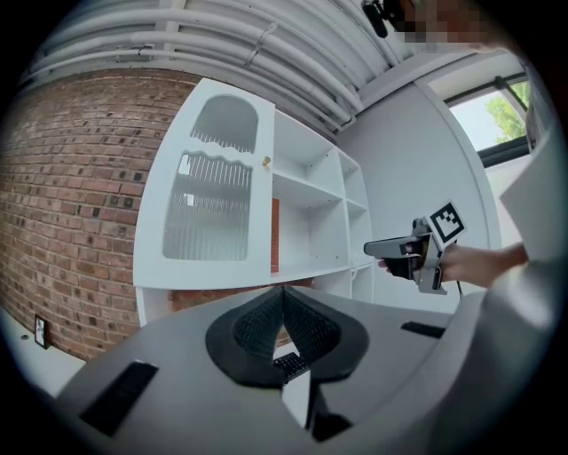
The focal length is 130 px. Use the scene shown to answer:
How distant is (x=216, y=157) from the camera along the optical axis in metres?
0.301

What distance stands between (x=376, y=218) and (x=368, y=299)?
0.671 metres

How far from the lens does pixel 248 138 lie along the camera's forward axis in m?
0.356

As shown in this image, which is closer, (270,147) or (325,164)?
(270,147)

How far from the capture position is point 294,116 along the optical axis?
1.044 m

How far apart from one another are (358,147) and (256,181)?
1.381 m

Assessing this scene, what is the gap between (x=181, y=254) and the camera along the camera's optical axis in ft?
0.776

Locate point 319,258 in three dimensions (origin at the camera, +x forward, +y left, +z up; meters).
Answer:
(0.692, -0.190, -0.177)

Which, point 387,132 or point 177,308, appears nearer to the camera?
point 177,308

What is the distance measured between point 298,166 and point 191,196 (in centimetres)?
71.0

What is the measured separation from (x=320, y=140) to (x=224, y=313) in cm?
79.9

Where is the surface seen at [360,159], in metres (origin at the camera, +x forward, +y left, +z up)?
(1.163, -0.780, 0.663)

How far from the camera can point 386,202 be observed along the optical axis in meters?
0.947

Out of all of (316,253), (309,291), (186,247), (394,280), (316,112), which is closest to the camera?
(309,291)

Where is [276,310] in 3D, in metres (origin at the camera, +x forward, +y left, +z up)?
(0.096, 0.006, -0.068)

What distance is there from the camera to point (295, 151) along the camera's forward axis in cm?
71.9

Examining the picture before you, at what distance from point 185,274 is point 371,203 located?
1317mm

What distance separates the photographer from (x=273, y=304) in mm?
94

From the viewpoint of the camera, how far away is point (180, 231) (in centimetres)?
24.3

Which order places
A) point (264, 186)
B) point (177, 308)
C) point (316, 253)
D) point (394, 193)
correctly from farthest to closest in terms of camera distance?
1. point (394, 193)
2. point (316, 253)
3. point (177, 308)
4. point (264, 186)

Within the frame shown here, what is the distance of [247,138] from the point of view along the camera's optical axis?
35.4 cm

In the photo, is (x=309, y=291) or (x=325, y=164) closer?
(x=309, y=291)

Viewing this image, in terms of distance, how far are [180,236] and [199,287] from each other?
0.114m
